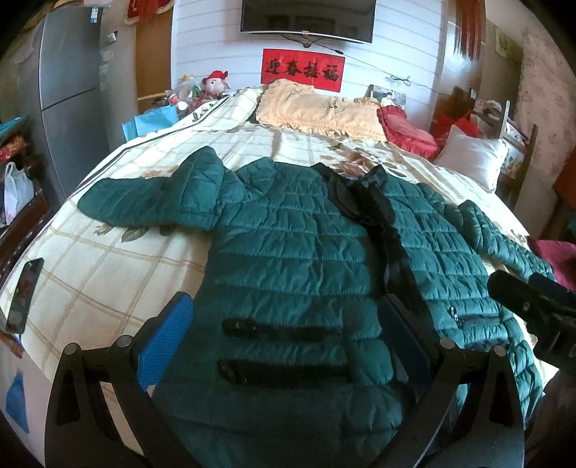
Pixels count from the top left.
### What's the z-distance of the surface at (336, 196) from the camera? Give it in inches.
14.5

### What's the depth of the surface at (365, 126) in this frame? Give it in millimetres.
940

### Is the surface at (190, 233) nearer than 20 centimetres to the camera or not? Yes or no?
No

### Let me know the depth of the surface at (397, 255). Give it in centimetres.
26.7

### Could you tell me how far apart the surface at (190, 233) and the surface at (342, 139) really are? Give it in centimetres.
86.6

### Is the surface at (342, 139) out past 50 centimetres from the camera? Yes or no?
Yes

